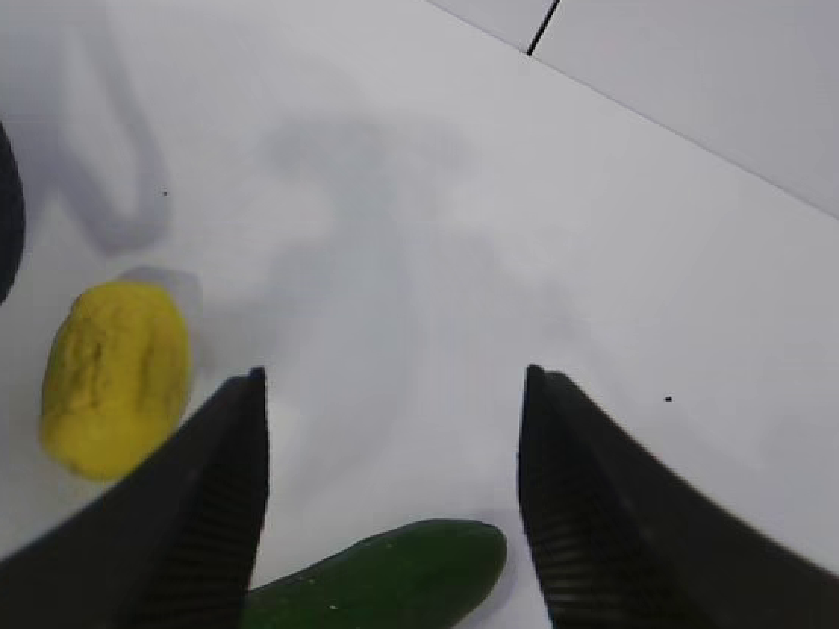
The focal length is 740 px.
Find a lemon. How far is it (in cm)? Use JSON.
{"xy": [117, 373], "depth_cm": 24.0}
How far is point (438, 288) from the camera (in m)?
0.342
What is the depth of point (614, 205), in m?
0.398
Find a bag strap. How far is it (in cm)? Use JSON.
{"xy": [2, 191], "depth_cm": 19.1}
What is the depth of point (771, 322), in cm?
37.9
